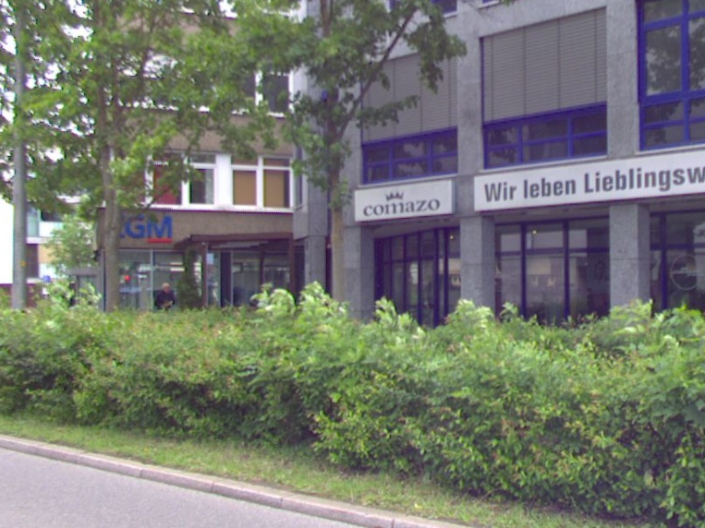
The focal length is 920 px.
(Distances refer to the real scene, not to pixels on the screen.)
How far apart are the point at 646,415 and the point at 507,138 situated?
13405 mm

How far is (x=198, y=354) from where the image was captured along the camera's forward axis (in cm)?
929

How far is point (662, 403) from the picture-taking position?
17.0 feet

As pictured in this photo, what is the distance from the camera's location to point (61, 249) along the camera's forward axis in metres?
64.3

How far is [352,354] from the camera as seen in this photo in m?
7.69

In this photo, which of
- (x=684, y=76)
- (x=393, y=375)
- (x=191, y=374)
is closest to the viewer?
(x=393, y=375)

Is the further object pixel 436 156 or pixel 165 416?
pixel 436 156

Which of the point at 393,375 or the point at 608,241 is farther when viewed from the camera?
the point at 608,241

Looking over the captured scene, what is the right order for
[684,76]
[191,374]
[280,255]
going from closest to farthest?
[191,374] → [684,76] → [280,255]

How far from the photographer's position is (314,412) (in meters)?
7.82

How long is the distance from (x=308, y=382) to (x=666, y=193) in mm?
10203

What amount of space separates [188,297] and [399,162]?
29.4ft

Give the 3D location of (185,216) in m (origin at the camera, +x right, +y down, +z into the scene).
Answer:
(-5.59, -1.57, 32.34)

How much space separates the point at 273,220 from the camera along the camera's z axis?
33183mm

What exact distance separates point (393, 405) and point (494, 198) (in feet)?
38.4

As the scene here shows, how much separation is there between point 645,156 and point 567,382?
11287 mm

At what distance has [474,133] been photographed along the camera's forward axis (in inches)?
759

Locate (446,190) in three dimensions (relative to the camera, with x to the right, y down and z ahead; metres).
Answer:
(2.06, -1.53, 19.64)

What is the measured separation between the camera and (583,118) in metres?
17.4

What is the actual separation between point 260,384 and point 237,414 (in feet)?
2.08

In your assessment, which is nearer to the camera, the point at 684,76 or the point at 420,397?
the point at 420,397

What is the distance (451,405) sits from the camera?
260 inches

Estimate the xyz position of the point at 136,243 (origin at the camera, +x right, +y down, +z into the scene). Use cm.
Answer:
(-709, -68, 3187)
